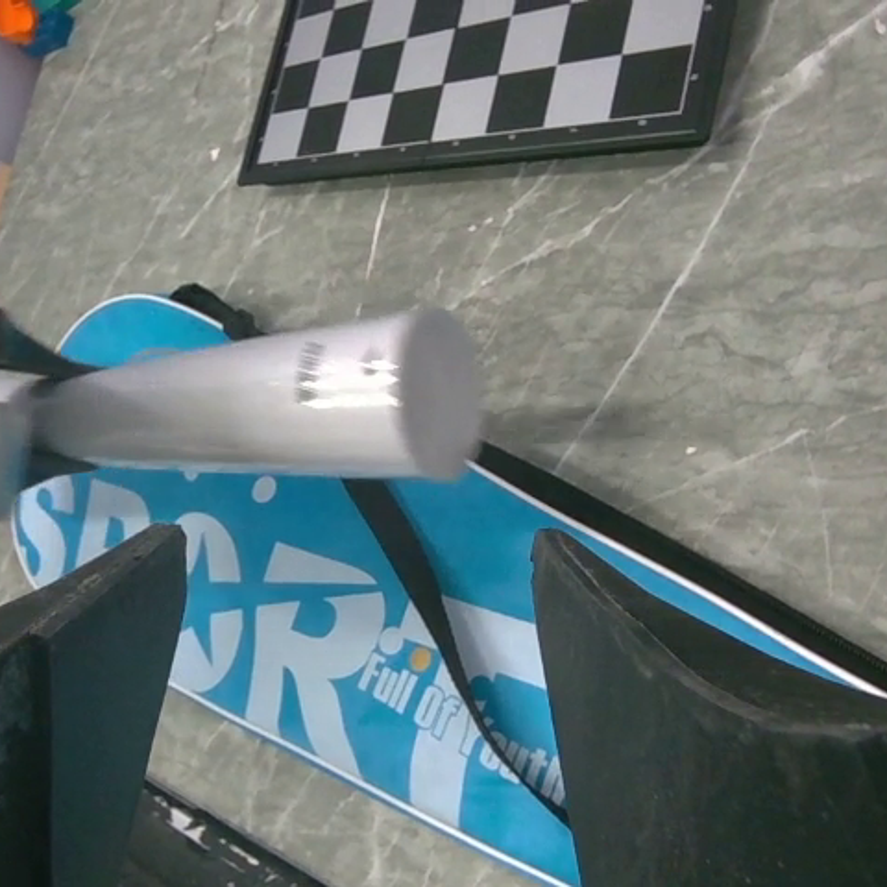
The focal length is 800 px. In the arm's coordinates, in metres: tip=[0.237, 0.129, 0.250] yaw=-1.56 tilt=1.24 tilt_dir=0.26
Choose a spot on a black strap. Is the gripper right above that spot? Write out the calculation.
Black strap: at (374, 498)
Where the gripper would land: (710, 619)
Error right in the image ≈ -0.151 m
Error up in the image ≈ 0.066 m
Image right, in the arm's axes = (cos(yaw), sin(yaw)) = (cos(-1.56), sin(-1.56)) = (0.011, -1.000)
Image up, in the arm's axes = (-sin(yaw), cos(yaw)) = (1.000, 0.011)
Move = error right · image right + error up · image up = -0.151 · (0.011, -1.000) + 0.066 · (1.000, 0.011) = (0.064, 0.152) m
Goal = tip + move = (0.237, 0.129) + (0.064, 0.152) = (0.301, 0.281) m
Distance to move = √(0.064² + 0.152²) = 0.165 m
Lined up (within 0.02 m)? 0.165 ≥ 0.02, so no
